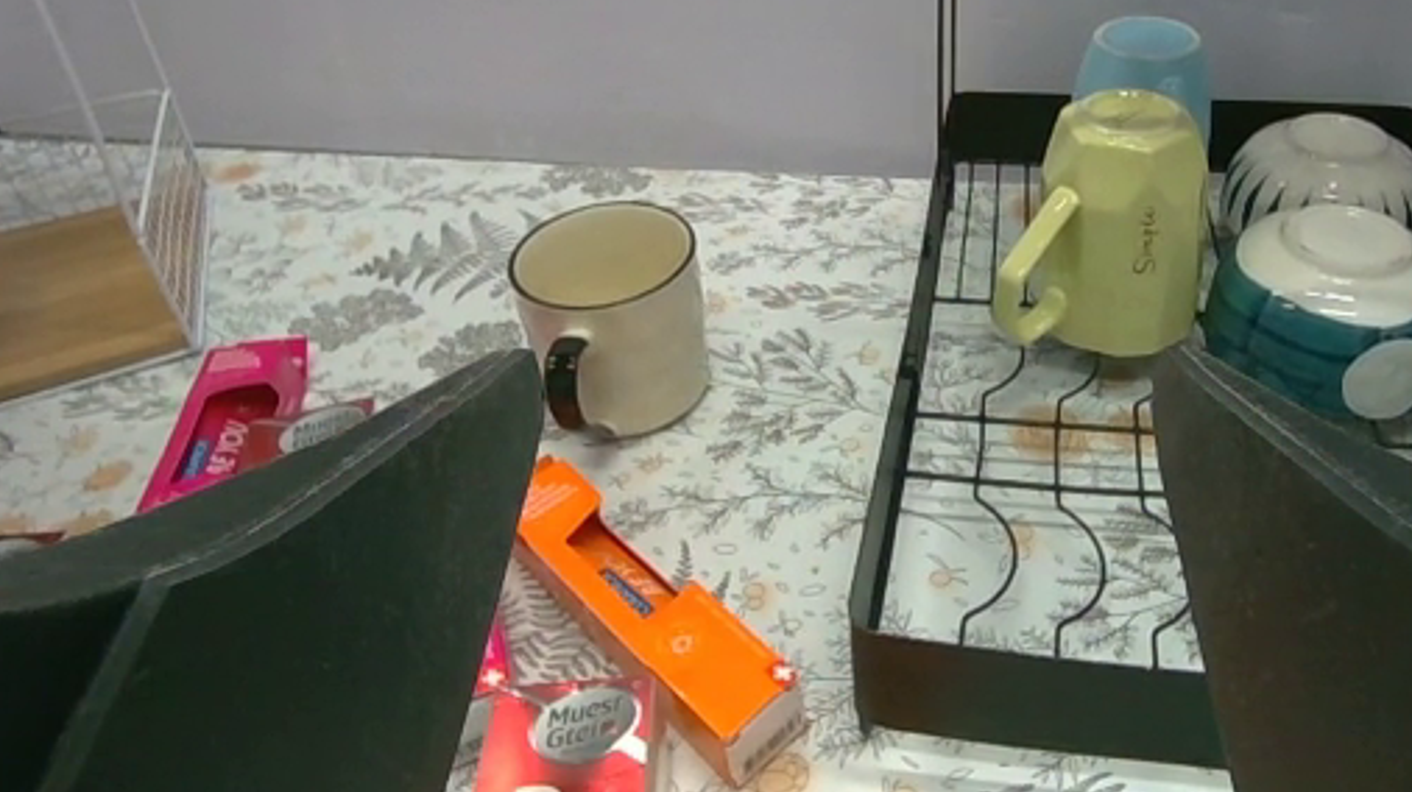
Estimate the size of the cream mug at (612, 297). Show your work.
True size ≈ 11.8 cm
Edges: (587, 206), (651, 432)
Size in pixels = √((651 − 587)² + (432 − 206)²) = 235 px
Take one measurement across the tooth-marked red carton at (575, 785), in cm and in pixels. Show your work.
True size ≈ 5.9 cm
Edges: (475, 785), (657, 785)
Size in pixels = 657 − 475 = 182 px
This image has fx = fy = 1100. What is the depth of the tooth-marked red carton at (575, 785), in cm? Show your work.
Distance = focal length × true size ÷ size in pixels = 1100 × 5.9 ÷ 182 = 35.7 cm
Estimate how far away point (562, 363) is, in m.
0.474
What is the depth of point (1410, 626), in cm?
8.0
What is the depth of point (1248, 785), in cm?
11.3
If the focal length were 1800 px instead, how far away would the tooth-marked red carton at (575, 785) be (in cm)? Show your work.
Distance = focal length × true size ÷ size in pixels = 1800 × 5.9 ÷ 182 = 58.4 cm
